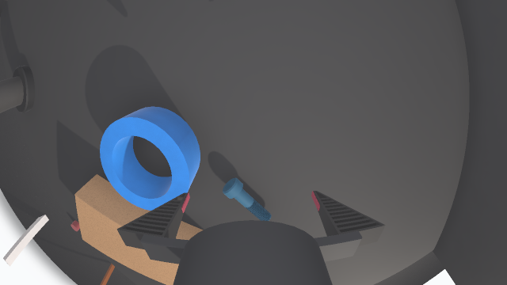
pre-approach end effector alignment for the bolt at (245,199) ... Left by 0.2 inches, down by 2.4 inches.
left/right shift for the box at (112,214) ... Left by 7.3 inches.
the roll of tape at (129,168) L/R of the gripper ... Left.
